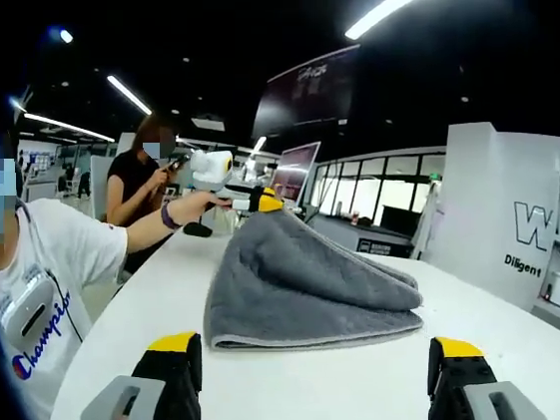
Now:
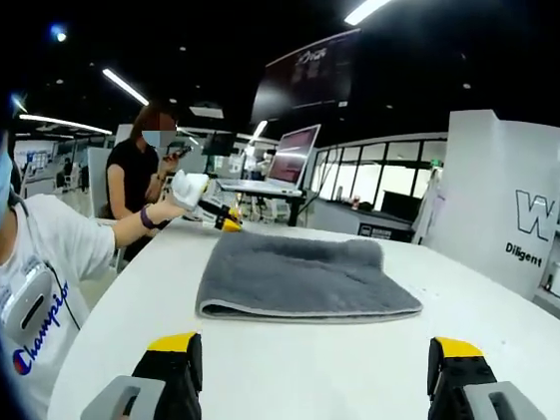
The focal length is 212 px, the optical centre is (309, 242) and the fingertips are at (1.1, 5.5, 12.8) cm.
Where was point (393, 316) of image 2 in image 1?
[397, 335]
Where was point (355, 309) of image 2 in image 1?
[364, 330]
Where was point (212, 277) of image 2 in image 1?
[220, 301]
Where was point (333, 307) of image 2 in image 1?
[343, 330]
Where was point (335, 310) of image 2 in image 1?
[345, 333]
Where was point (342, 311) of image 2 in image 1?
[352, 333]
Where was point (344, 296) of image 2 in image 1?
[352, 317]
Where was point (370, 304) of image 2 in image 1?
[376, 324]
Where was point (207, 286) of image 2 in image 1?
[216, 314]
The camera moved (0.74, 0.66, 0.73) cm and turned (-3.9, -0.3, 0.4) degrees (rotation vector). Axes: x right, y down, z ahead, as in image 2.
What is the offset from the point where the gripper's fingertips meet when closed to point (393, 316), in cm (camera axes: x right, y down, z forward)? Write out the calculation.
In image 1: (397, 335)
Lens distortion: too large to triangulate
Estimated depth ≈ 29.1 cm
Right of the camera ≈ 12.8 cm
Down from the camera ≈ 11.3 cm
Offset = (right, down, depth) - fingertips = (12.8, 11.3, 29.1) - (1.1, 5.5, 12.8) = (11.7, 5.8, 16.3) cm
Would the fingertips close on that exact spot? no
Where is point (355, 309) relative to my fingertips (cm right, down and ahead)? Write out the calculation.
In image 1: (364, 330)
Lens distortion: small
With the camera's turn undone = (364, 330) rotated by (3.9, 0.3, -0.4) degrees = (364, 313)
Shift in x = 364 - 355 = 9 px, too small to triangulate
Estimated depth ≈ 28.0 cm
Right of the camera ≈ 6.4 cm
Down from the camera ≈ 9.3 cm
Offset = (right, down, depth) - fingertips = (6.4, 9.3, 28.0) - (1.1, 5.5, 12.8) = (5.3, 3.8, 15.2) cm
Would the fingertips close on that exact spot? no
